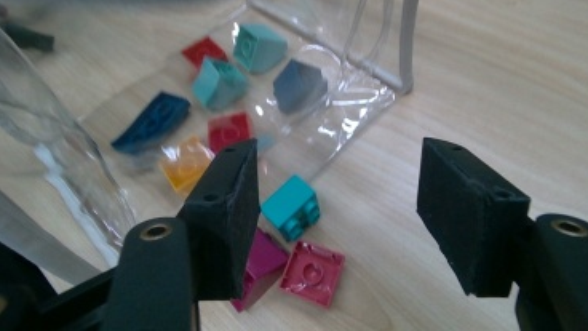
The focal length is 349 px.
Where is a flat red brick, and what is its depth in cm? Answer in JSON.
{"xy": [313, 272], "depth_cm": 21.0}
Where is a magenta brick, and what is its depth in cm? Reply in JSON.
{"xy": [259, 259], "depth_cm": 20.6}
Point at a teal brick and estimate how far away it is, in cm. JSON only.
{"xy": [291, 207], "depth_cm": 20.9}
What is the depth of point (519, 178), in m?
0.233
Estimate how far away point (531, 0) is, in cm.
32.0
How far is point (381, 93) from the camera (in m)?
0.284
